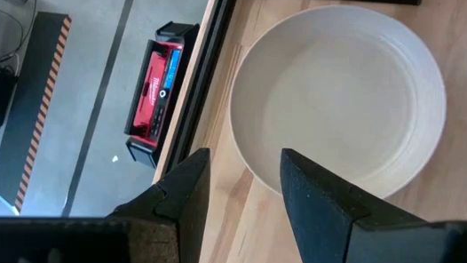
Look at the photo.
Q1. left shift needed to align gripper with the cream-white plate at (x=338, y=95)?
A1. no

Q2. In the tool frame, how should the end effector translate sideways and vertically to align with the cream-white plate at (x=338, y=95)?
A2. right by 109 millimeters and down by 30 millimeters

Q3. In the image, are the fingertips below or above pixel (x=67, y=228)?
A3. above

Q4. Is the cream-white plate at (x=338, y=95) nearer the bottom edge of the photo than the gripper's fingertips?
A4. no

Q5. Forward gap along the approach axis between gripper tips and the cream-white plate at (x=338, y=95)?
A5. around 190 millimeters

